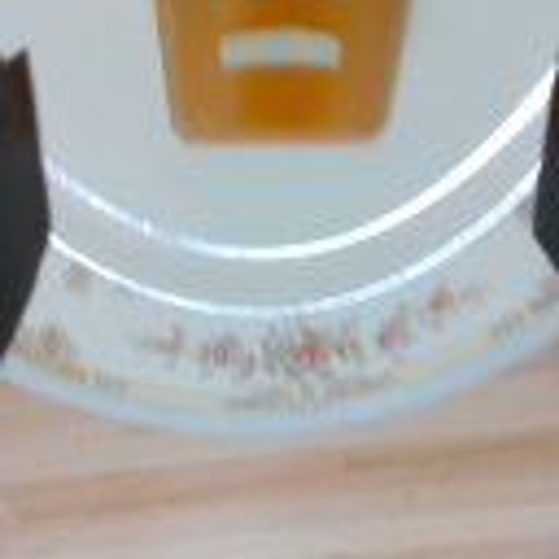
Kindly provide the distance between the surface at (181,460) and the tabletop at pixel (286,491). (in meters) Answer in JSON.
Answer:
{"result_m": 0.05}
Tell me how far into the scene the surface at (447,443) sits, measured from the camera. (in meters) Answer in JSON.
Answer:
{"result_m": 0.26}
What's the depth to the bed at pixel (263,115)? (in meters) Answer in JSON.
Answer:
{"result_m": null}
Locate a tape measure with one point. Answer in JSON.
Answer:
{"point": null}
